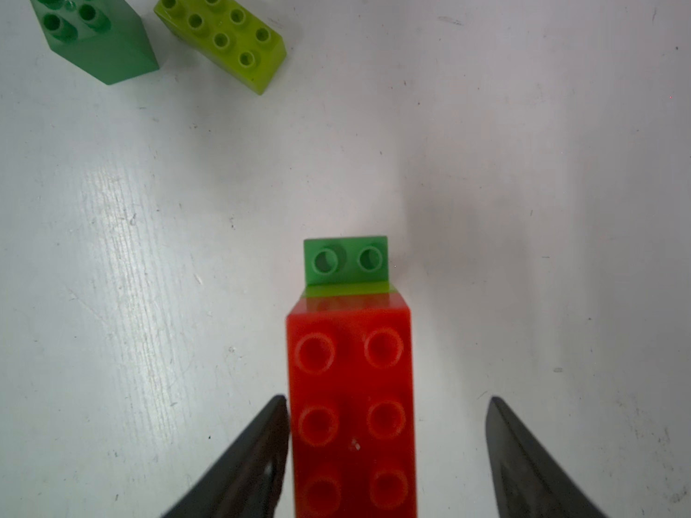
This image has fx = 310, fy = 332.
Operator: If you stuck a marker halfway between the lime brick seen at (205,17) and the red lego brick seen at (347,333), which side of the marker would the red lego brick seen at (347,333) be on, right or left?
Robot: right
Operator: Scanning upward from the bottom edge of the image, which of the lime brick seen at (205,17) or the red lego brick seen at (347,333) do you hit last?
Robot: the lime brick
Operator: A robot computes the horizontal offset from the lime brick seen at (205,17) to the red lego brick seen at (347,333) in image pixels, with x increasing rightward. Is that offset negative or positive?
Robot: positive
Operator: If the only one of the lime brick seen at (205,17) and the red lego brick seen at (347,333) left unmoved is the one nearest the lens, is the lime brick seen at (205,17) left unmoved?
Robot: no
